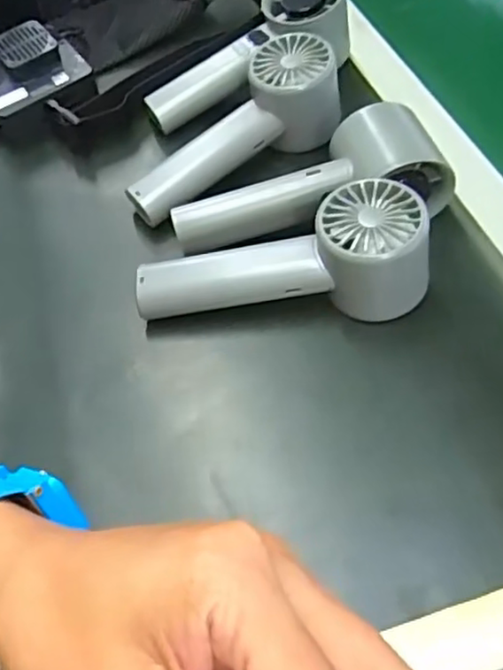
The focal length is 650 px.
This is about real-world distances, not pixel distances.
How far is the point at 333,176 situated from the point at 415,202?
0.196 feet

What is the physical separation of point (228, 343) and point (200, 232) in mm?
67

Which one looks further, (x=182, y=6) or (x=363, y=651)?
(x=182, y=6)

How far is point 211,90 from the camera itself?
0.44 metres

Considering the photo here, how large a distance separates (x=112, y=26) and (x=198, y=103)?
0.463ft

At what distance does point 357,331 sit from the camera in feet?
1.20

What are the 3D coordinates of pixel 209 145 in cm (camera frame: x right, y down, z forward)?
(-2.8, -12.2, 40.3)

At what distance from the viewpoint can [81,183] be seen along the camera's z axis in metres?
0.44

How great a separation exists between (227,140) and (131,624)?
0.31m

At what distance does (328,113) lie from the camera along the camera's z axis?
414 millimetres

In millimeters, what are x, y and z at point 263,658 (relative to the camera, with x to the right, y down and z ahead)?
(1, 67, 147)

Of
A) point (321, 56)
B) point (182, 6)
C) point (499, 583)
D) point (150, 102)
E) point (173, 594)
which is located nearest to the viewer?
point (173, 594)

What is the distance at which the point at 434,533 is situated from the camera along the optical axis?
311 millimetres

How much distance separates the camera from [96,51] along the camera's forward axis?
507mm

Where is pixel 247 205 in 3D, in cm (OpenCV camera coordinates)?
(-0.4, -7.7, 37.5)

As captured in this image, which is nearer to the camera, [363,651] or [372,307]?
[363,651]

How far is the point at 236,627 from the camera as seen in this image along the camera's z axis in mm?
150

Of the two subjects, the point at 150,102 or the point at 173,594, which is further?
the point at 150,102

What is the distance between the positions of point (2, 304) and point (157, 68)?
0.692 feet

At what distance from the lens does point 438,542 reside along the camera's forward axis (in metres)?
0.31

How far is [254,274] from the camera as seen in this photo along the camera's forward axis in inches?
13.90

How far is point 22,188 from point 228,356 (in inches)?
8.08

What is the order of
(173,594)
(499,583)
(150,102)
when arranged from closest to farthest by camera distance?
(173,594) < (499,583) < (150,102)
